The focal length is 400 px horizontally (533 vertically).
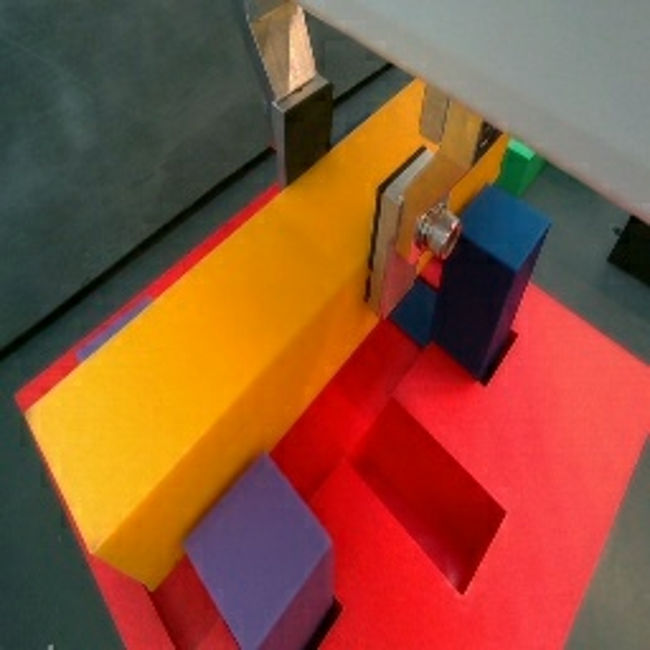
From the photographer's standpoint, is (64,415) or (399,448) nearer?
(64,415)

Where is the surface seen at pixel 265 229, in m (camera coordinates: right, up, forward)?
(-0.017, 0.024, 0.130)

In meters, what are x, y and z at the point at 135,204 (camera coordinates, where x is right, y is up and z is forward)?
(-0.146, 0.075, 0.318)

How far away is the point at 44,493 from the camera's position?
0.231 metres

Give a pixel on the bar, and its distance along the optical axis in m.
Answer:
[242,382], 0.104 m

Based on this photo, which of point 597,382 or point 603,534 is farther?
point 597,382

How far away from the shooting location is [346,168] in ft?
0.475

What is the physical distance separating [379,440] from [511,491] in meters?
0.067

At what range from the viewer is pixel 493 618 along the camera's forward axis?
14.7cm

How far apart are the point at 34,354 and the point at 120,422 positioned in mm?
238

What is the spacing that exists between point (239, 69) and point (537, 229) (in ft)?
0.967

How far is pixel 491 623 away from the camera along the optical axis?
0.146m

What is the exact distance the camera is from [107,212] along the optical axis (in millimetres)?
308

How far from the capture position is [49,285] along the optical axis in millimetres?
289

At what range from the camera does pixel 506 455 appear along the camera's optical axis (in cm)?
17.6

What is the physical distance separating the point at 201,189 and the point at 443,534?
10.89 inches

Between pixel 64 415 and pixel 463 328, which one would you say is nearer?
pixel 64 415

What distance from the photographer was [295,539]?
4.22 inches
